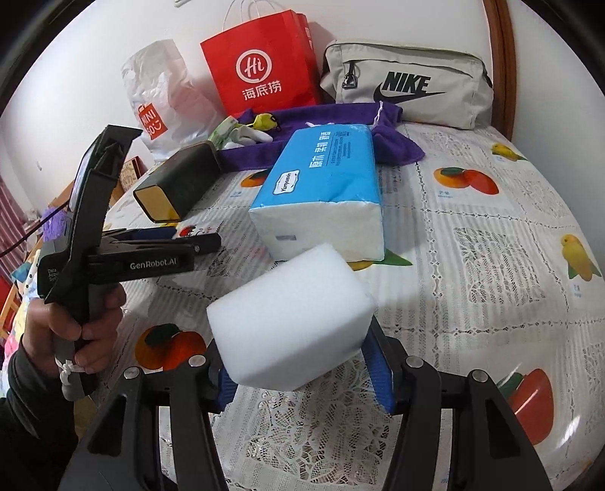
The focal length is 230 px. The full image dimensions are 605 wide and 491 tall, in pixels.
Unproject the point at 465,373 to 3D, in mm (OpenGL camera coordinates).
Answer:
(91, -67, -99)

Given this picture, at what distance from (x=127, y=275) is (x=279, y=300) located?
117 mm

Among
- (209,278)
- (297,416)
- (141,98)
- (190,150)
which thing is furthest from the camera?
(141,98)

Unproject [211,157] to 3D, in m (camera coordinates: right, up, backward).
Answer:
(-0.143, 0.149, -0.306)

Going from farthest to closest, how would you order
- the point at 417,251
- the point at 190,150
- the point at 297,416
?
the point at 190,150, the point at 417,251, the point at 297,416

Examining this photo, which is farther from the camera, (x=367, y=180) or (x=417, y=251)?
(x=417, y=251)

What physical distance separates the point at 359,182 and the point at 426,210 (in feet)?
0.303

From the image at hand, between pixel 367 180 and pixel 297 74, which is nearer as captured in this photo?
pixel 367 180

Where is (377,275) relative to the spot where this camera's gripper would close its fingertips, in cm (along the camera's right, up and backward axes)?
(4.9, 2.3, -3.1)

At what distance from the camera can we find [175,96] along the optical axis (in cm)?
38.1

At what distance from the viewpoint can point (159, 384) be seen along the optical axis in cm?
6.0

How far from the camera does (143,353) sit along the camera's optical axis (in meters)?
0.150

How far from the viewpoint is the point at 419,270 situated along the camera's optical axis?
0.506ft

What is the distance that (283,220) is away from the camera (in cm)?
15.7

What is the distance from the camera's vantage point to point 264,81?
402mm

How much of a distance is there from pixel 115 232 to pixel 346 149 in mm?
238

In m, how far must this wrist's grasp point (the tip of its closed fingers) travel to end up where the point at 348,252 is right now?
0.061

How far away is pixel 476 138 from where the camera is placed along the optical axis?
0.971ft

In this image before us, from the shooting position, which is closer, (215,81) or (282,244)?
(282,244)

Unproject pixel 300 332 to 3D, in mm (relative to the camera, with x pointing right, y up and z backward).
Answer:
(-2, -21, -62)

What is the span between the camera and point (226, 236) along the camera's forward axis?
0.754 feet

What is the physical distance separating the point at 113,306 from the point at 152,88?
20.97 inches

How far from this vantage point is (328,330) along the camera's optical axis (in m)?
0.063

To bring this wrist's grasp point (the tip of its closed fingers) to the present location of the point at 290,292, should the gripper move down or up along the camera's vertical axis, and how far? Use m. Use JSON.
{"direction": "up", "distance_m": 0.026}

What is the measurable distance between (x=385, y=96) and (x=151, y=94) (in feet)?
1.716

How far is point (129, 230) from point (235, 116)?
439 mm

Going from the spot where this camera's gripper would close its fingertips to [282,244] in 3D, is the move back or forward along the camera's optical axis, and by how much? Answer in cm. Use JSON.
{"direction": "forward", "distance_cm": 4.5}
